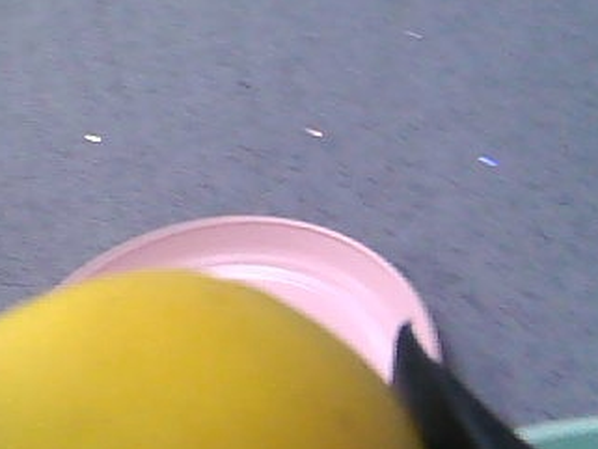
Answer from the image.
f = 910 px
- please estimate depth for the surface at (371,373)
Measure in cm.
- 9 centimetres
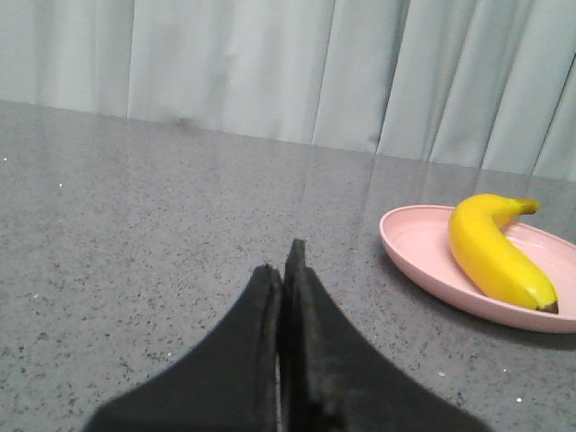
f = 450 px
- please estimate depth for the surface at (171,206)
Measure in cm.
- 46 centimetres
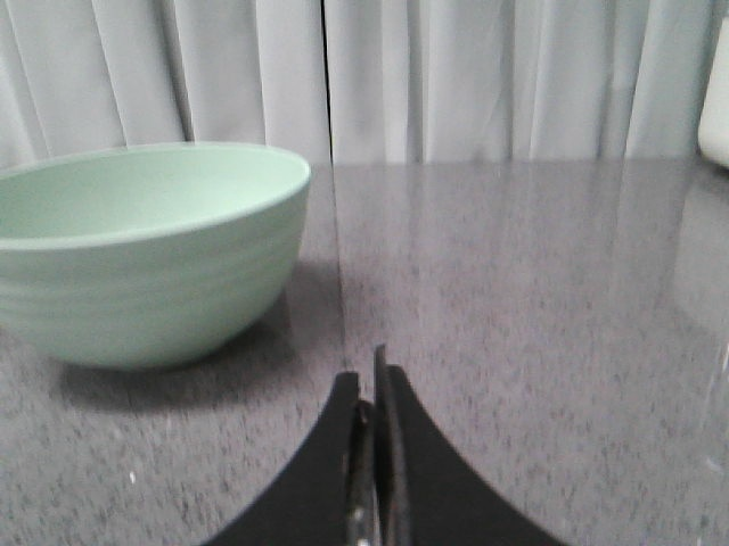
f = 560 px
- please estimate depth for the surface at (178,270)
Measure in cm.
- 25 centimetres
